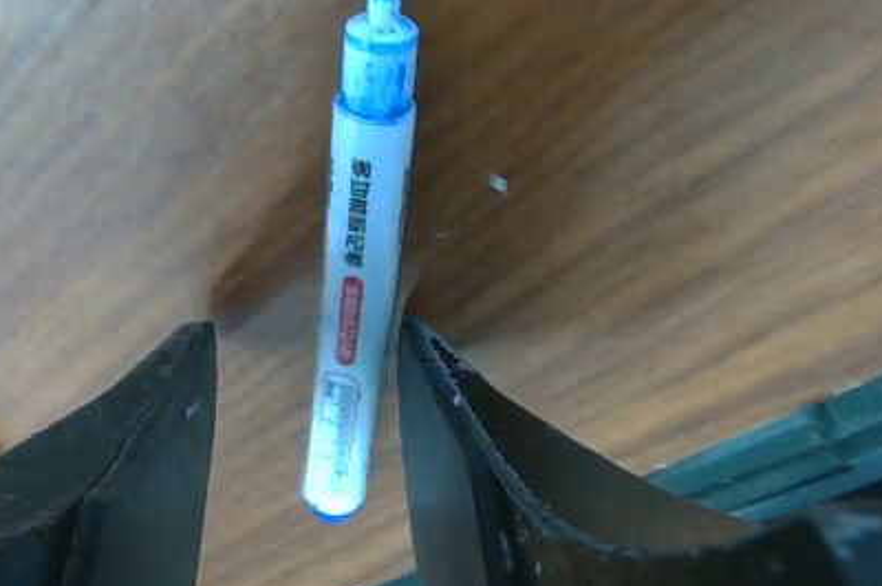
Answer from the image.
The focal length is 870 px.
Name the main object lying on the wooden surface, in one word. Marker
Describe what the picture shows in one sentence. A white and blue marker with Chinese text and a red label lies on a wood-grain surface between two dark gripper fingers, with a dark green object at the lower right.
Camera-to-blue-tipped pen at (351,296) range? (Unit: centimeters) roughly 13 cm
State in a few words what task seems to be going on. Picking up a marker
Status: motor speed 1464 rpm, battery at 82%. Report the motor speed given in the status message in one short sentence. The motor speed is 1464 rpm.
